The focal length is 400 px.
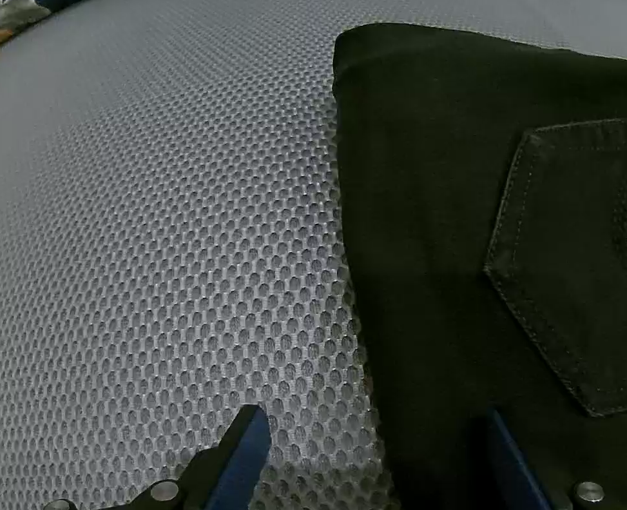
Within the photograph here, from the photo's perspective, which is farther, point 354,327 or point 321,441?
point 354,327

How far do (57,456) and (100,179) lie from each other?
0.444ft

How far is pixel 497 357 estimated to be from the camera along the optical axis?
0.11 m

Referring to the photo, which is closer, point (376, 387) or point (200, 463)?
point (200, 463)

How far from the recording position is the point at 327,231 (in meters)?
0.16

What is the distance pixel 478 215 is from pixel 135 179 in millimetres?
159

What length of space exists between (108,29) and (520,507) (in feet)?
1.40

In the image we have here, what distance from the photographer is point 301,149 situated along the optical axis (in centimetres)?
18.3

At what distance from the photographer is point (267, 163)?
182mm

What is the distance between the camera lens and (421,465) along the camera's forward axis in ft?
0.35

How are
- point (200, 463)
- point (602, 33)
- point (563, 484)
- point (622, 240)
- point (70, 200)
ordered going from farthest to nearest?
point (602, 33) → point (70, 200) → point (622, 240) → point (200, 463) → point (563, 484)

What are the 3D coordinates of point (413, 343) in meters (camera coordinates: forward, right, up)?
(0.123, 0.032, -0.028)

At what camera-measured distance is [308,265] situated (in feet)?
0.50

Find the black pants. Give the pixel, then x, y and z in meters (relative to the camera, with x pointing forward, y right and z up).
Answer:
(554, 271), at (0.119, 0.083, -0.004)

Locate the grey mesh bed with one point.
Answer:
(128, 231)

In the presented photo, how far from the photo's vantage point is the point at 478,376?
0.370 feet

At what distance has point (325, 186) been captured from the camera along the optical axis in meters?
0.17

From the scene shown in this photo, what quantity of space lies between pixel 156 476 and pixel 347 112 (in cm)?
15.8

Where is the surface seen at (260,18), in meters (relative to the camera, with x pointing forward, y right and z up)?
(0.260, -0.046, 0.178)
